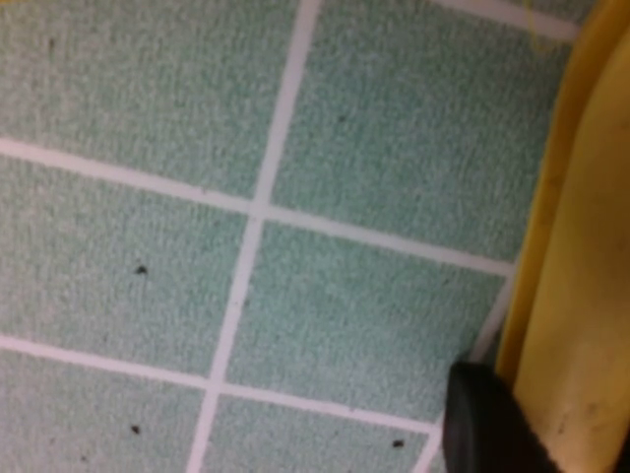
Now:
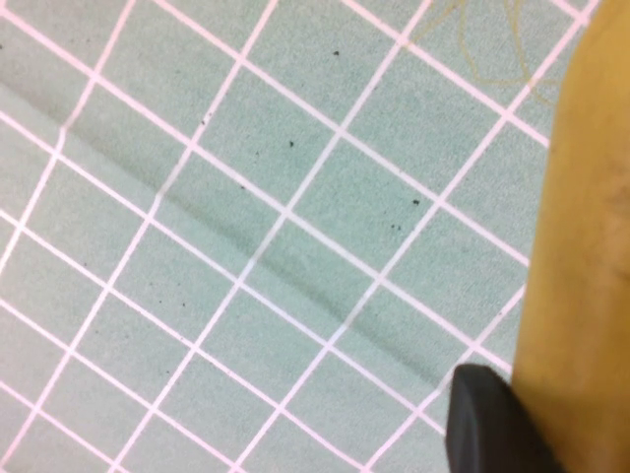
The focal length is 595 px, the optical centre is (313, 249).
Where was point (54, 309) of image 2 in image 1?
out of view
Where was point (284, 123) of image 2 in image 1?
[106, 404]
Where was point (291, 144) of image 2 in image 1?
[136, 429]
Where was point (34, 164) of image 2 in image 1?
out of view
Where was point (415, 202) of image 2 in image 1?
[396, 442]
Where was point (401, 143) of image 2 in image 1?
[334, 369]
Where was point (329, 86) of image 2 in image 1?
[157, 325]
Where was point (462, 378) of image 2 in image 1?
on the gripper
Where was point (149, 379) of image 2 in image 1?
out of view
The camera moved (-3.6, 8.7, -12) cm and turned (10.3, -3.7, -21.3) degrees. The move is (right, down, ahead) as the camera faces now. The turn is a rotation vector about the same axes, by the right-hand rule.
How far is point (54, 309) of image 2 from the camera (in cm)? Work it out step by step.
In image 1: out of view, so can't triangulate
Estimated depth ≈ 28.3 cm
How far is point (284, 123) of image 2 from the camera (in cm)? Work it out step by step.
In image 1: (106, 404)
Lens distortion: small
Without the rotation = (106, 404) rotated by (-10.3, 3.7, 21.3) degrees = (75, 433)
Shift in y = 433 - 123 = 310 px
Pixels from centre = 433 - 249 = 184 px
Depth = (focal length · move down - pixels from centre · move ahead) / shift = (595 · 8.7 - 184 · (-12)) / 310 = (5176.5 - (-2208)) / 310 = 7384.5 / 310 = 23.8 cm
